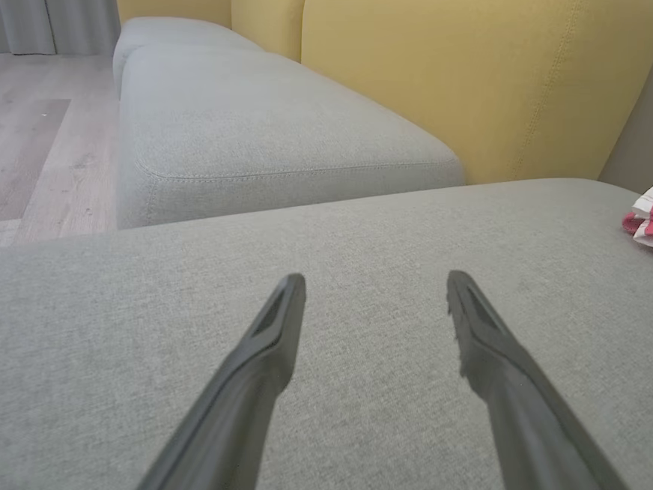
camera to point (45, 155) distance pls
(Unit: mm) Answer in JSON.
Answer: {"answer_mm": 1323}
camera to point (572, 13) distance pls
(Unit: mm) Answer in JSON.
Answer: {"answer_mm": 516}
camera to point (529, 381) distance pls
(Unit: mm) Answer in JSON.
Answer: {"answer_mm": 64}
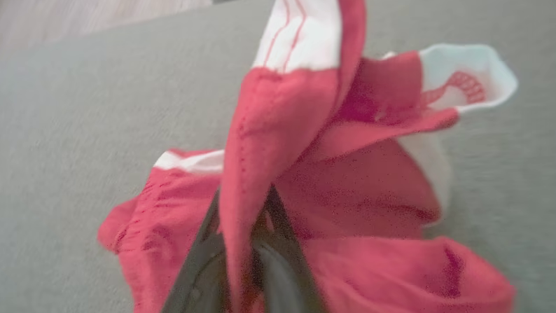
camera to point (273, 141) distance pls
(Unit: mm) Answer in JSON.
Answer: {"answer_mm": 86}
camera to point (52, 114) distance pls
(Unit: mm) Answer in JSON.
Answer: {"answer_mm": 345}
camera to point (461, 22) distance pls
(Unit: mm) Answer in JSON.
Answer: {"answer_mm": 233}
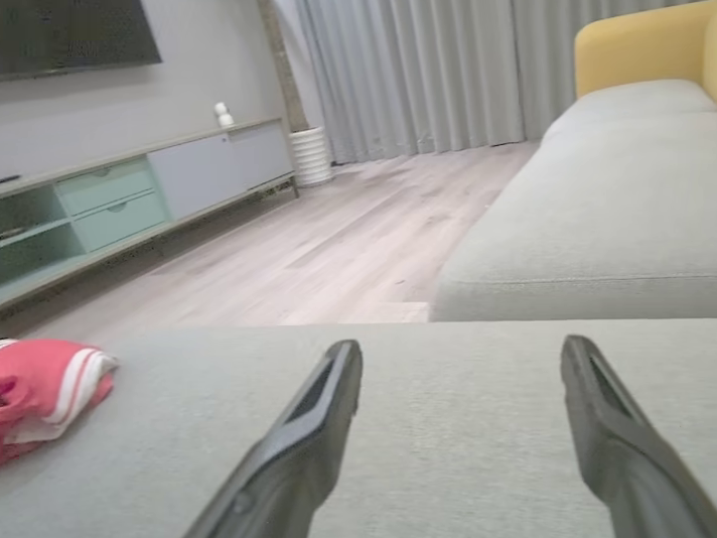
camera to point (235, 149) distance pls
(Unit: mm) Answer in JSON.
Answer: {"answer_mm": 2911}
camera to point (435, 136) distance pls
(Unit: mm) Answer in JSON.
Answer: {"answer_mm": 3933}
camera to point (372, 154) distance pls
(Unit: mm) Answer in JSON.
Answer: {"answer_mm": 4252}
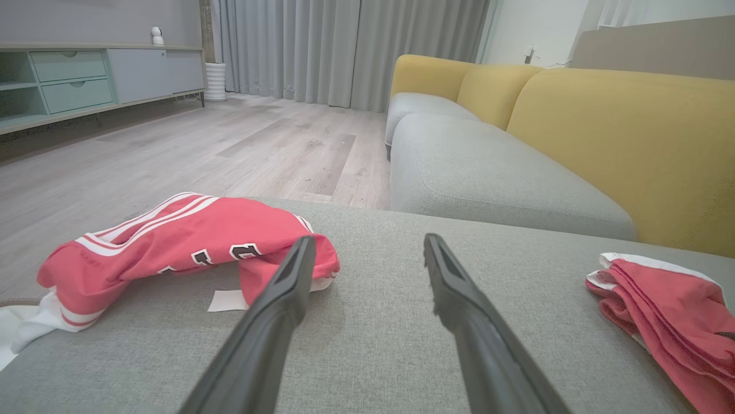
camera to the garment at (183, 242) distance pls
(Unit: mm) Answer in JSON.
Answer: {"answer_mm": 238}
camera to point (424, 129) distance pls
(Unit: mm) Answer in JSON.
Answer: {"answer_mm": 1141}
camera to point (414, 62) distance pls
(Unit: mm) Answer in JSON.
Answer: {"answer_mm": 2573}
